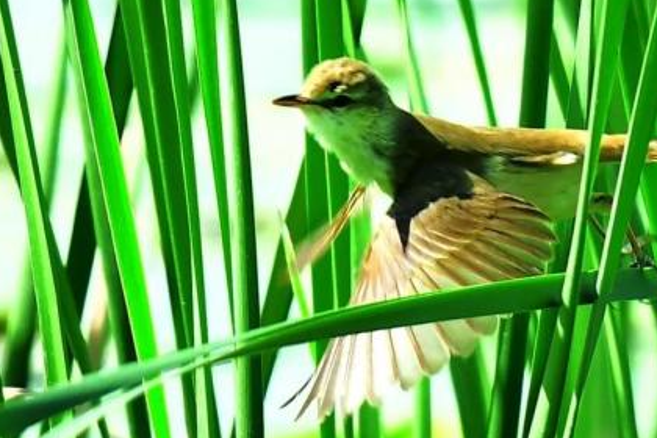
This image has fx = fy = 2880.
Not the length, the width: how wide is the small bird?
around 9.9 cm
